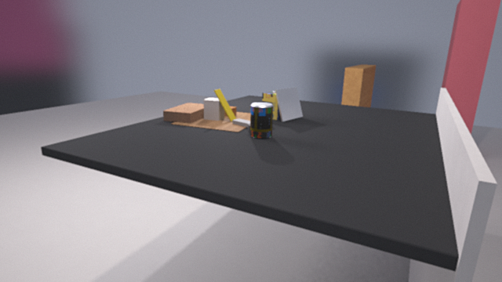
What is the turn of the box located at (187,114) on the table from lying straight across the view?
73 deg
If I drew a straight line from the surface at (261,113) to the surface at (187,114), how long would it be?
33.9 cm
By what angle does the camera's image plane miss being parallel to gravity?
16 deg
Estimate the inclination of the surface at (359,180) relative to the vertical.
90 deg
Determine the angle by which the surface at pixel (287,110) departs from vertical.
18 deg
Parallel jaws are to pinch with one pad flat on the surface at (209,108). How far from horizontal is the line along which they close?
0 deg
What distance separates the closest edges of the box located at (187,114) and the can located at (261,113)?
26.6 cm
